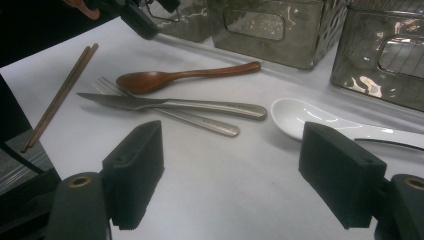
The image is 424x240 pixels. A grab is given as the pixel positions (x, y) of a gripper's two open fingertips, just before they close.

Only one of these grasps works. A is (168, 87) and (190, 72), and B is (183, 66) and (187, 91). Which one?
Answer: B

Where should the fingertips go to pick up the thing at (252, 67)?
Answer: [[165, 69], [165, 97]]

